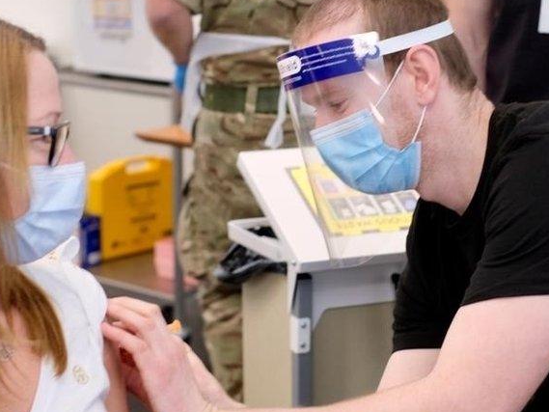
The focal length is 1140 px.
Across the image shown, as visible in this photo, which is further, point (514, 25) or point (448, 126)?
point (514, 25)

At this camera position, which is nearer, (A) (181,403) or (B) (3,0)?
(A) (181,403)

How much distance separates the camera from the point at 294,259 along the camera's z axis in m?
2.09

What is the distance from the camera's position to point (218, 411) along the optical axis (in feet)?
4.58

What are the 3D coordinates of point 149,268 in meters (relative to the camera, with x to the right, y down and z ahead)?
(-0.53, 0.26, 4.81)

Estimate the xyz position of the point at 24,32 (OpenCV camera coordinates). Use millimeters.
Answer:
(-293, -204, 1360)

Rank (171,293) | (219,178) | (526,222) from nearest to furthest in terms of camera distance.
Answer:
(526,222), (219,178), (171,293)

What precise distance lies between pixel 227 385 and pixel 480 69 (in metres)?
1.02

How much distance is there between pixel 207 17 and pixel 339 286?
0.92 metres

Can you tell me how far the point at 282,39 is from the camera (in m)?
2.77

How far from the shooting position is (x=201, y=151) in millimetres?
2962

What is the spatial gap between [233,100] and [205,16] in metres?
0.22

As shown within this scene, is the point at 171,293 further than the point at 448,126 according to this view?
Yes

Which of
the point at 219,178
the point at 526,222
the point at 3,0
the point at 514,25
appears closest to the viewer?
the point at 526,222

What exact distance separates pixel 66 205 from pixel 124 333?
0.18 meters

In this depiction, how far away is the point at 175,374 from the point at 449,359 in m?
0.33

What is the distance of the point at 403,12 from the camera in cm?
147

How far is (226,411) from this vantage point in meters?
1.40

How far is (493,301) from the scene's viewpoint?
1.29 metres

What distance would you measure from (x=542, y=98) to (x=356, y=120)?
74cm

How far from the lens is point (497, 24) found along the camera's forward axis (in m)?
2.19

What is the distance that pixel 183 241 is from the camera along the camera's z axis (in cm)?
306

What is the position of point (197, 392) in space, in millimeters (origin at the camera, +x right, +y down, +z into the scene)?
(-95, 229, 1405)
